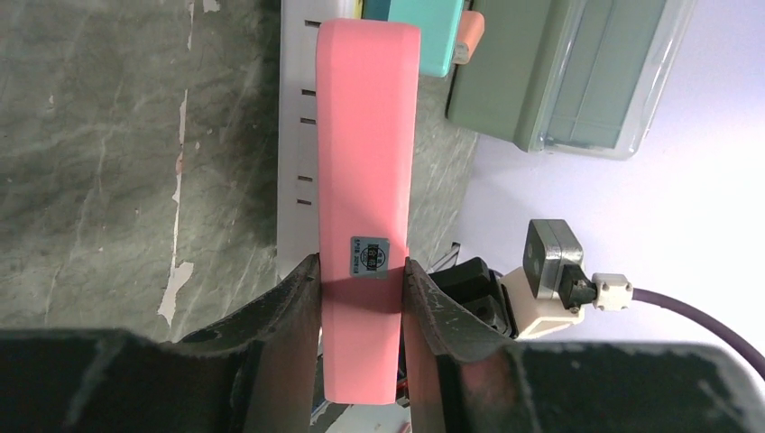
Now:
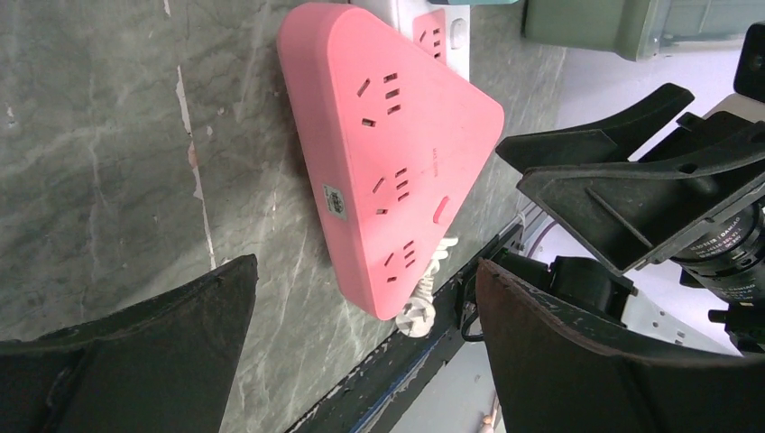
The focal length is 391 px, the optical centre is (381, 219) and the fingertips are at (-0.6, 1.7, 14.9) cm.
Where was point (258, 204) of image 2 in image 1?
[221, 216]
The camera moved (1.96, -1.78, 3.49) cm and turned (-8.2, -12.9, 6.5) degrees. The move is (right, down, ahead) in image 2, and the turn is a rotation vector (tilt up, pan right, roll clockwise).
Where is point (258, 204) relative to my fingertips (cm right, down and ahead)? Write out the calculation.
In image 1: (221, 216)
Lens distortion: small
With the camera's turn undone = (221, 216) rotated by (8.2, 12.9, -6.5) degrees = (313, 174)
Parallax in x = 313 - 258 = 55 px
Pixels from centre = 313 - 381 = -68 px
Depth = (focal length * move right - pixels from centre * move ahead) / parallax = (391 * 1.96 - (-68) * 3.49) / 55 = (766.36 - (-237.32)) / 55 = 1003.68 / 55 = 18.2 cm
Right of the camera = (x - centre x) * depth / focal length = (258 - 381) * 18.2 / 391 = -5.7 cm
Down from the camera = (y - centre y) * depth / focal length = (204 - 219) * 18.2 / 391 = -0.7 cm
From the fingertips = (right, down, depth) - fingertips = (-5.7, -0.7, 18.2) - (-0.6, 1.7, 14.9) = (-5.1, -2.4, 3.3) cm
Would the fingertips close on that exact spot? no
